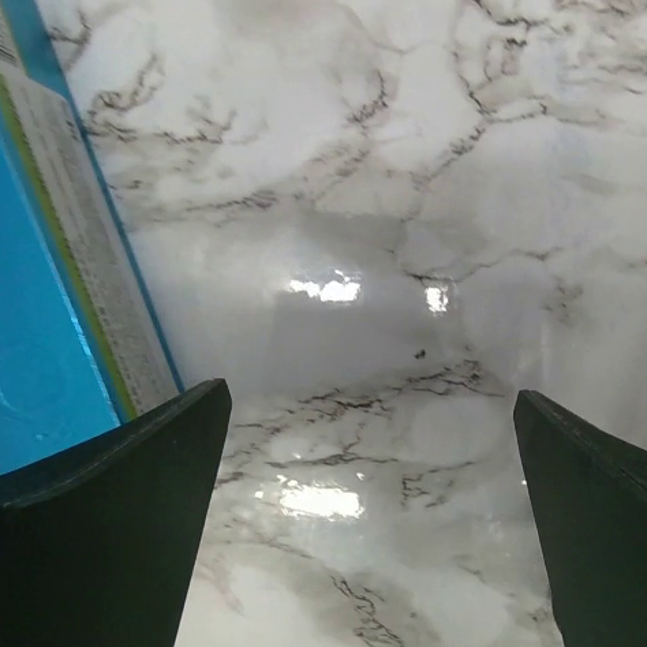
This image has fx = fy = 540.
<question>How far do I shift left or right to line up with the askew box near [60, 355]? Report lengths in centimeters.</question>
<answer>left: 8.5 centimeters</answer>
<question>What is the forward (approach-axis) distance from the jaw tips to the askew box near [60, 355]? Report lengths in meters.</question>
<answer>0.008 meters</answer>
